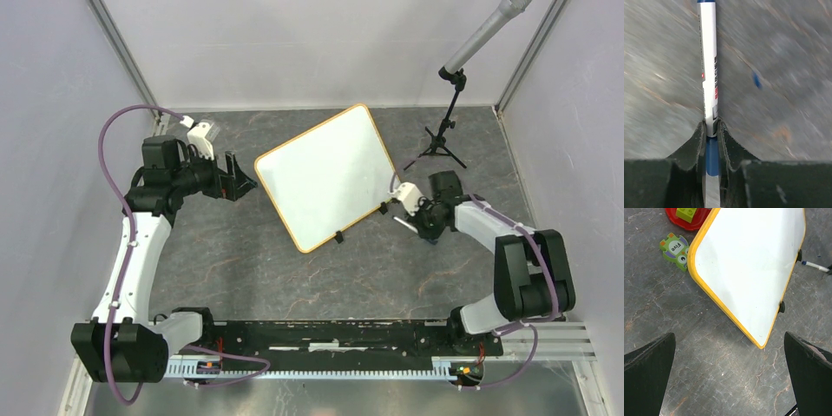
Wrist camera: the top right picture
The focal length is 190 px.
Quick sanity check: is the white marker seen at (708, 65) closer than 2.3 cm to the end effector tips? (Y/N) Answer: N
